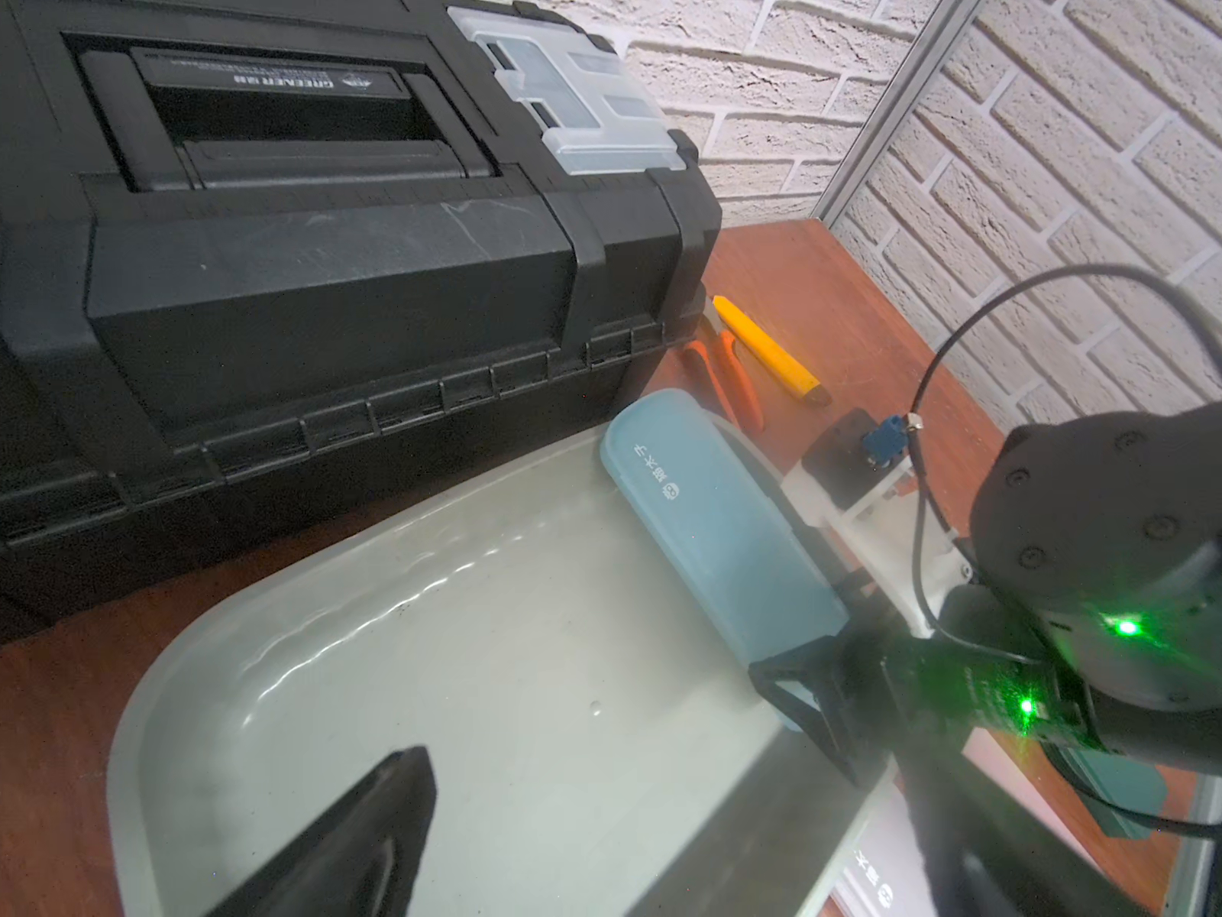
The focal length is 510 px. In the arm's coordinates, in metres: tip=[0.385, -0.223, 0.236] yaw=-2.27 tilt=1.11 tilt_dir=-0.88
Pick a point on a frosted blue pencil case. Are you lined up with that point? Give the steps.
Frosted blue pencil case: at (715, 540)
Spot straight below the gripper: (528, 822)
Offset right in the picture ≈ 0.080 m
Offset up in the picture ≈ 0.130 m
Picture right, in the arm's axes = (cos(yaw), sin(yaw)) = (cos(-2.27), sin(-2.27)) = (-0.644, -0.765)
Picture up, in the arm's axes = (-sin(yaw), cos(yaw)) = (0.765, -0.644)
Move = offset right * picture right + offset up * picture up = 0.080 * (-0.644, -0.765) + 0.130 * (0.765, -0.644) = (0.048, -0.145) m
New position = tip + move = (0.385, -0.223) + (0.048, -0.145) = (0.433, -0.368) m
Length of the move = sqrt(0.048^2 + (-0.145)^2) = 0.153 m
Lined up (within 0.02 m)? 0.153 >= 0.02, so no
